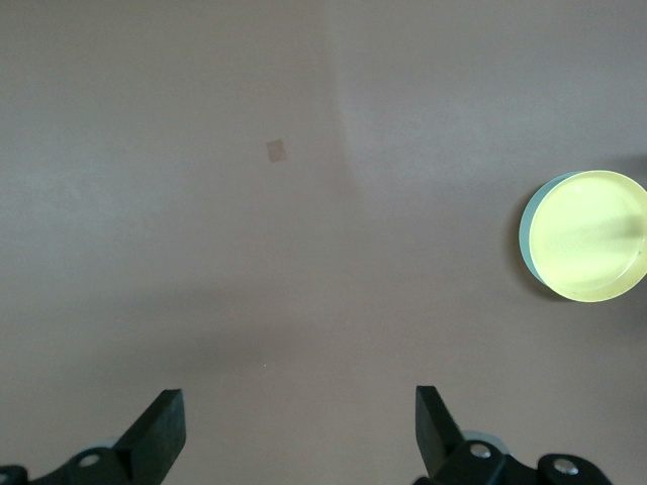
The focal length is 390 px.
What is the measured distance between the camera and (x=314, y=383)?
0.59 meters

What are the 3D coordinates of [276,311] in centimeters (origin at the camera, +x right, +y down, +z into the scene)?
(-7.4, 9.6, 58.0)

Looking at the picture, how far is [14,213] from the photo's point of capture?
561mm

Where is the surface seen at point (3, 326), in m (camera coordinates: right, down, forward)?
(-0.481, 0.119, 0.578)

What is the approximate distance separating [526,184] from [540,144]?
0.06 meters

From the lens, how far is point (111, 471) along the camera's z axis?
0.10 metres

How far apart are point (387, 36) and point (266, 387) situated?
0.54 m

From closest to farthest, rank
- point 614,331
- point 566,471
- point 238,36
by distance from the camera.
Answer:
point 566,471
point 238,36
point 614,331

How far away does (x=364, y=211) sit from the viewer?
566 mm

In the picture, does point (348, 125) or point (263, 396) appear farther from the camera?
point (263, 396)

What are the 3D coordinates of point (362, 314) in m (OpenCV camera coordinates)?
(0.053, 0.101, 0.582)

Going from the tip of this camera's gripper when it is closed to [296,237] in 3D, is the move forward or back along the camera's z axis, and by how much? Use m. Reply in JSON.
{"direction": "forward", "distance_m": 0.405}

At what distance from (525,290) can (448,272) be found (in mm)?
120

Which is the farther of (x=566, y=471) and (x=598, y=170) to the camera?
(x=598, y=170)

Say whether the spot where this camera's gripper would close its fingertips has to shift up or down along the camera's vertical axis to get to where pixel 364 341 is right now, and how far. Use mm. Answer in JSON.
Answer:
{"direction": "down", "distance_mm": 79}

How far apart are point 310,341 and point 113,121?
0.42 meters

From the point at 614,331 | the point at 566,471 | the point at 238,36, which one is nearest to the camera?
the point at 566,471

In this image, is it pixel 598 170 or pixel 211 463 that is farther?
pixel 211 463

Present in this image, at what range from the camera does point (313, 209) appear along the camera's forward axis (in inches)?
22.25

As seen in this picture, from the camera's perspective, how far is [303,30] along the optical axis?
53.9 cm

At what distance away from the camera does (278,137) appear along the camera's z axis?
0.55 m

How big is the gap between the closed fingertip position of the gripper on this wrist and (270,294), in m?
0.42

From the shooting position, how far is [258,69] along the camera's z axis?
1.785 ft

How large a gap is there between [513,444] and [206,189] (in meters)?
0.61

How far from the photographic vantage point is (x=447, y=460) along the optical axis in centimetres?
10.3

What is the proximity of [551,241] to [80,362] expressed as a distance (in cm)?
72.2

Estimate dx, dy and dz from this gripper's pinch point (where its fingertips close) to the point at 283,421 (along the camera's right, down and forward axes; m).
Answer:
(-0.056, 0.206, 0.434)
